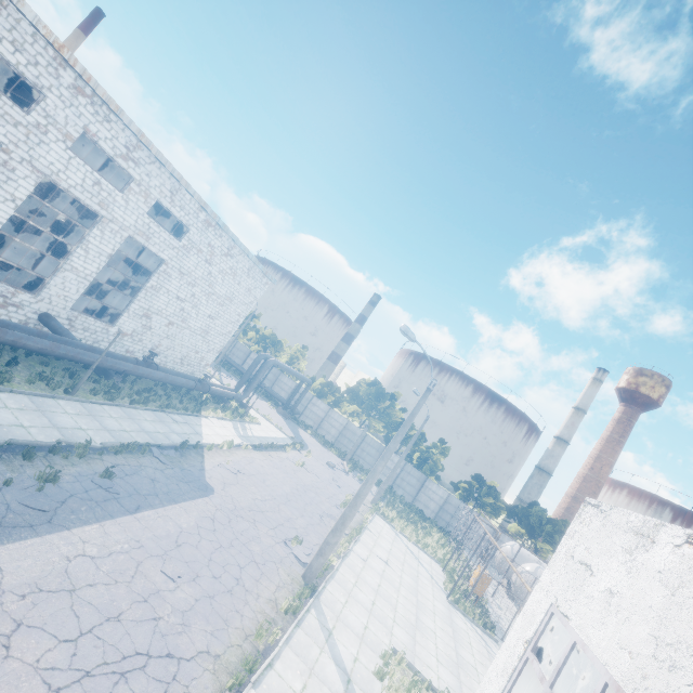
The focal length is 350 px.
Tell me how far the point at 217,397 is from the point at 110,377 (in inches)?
433

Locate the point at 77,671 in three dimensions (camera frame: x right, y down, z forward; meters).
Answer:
(-4.66, 5.63, 6.00)

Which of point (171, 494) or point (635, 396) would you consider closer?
point (171, 494)

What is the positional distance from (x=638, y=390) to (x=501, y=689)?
76.8 meters

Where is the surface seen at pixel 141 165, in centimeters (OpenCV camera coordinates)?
(-1057, -934, 1784)

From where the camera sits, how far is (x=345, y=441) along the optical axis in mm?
43875

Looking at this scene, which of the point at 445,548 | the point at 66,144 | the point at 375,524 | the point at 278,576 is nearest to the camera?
the point at 278,576

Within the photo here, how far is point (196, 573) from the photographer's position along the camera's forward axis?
9797 millimetres

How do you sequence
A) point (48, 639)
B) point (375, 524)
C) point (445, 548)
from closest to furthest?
point (48, 639) → point (375, 524) → point (445, 548)

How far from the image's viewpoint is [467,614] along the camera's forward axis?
65.1 ft

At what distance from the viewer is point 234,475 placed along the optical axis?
17.3m

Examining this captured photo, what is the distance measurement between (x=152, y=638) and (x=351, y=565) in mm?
10833

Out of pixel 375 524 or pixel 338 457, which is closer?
pixel 375 524

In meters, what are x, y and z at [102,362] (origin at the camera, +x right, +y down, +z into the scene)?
(-11.84, 0.76, 16.80)

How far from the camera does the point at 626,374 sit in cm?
6900

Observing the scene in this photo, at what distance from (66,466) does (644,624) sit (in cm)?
1426

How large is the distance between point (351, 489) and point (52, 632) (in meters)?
24.8

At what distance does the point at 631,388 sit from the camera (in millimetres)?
66312

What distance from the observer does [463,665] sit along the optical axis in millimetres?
14477

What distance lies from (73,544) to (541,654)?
39.7 feet

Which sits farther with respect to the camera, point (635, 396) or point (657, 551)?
point (635, 396)

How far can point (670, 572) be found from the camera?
593 centimetres

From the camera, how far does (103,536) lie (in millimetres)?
8938
